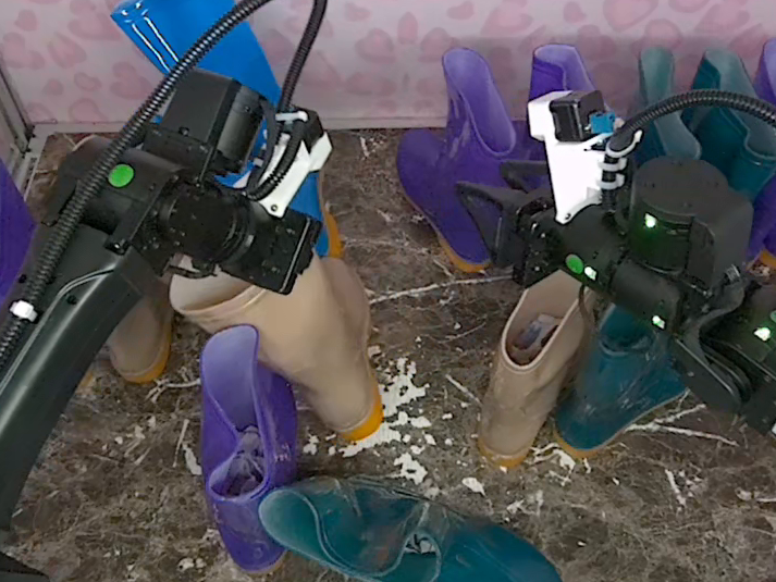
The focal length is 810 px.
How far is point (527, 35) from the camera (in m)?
1.153
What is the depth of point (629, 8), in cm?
111.6
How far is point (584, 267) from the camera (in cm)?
59.1
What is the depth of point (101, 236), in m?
0.470
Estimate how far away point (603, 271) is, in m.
0.582
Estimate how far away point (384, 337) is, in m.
1.004
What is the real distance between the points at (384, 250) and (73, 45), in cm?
53.1
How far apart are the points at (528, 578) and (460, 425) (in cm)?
18.1
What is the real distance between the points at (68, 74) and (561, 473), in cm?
86.6
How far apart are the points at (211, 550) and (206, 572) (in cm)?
2.1
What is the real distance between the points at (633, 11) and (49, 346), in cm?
93.4
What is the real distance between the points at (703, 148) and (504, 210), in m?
0.336
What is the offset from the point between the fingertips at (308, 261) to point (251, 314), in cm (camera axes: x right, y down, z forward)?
-4.6, 4.2, -4.0
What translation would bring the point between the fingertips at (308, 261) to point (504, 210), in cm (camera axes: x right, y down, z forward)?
15.5, -4.9, -13.1
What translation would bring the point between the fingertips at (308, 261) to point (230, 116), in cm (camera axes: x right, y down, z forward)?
-4.2, -11.5, -17.2
